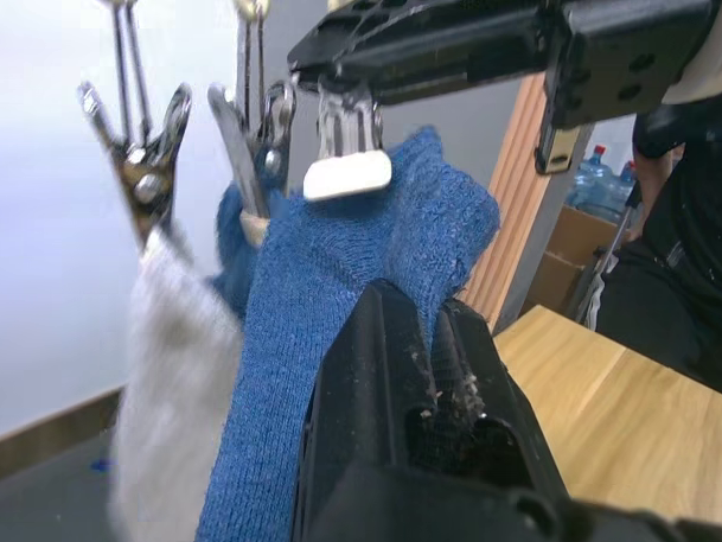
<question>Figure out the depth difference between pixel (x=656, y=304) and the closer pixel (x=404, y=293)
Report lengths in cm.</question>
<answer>84.0 cm</answer>
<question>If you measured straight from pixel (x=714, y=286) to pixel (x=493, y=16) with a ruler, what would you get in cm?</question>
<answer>100.0 cm</answer>
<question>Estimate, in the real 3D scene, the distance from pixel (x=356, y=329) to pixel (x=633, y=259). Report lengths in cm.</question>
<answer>104.6 cm</answer>
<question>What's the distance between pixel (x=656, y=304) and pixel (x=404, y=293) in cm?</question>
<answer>102.5 cm</answer>
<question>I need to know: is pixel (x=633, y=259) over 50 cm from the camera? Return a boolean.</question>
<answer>true</answer>
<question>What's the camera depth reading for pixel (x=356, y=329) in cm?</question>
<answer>7.3 cm</answer>
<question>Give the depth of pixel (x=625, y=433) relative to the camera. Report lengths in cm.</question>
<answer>40.0 cm</answer>
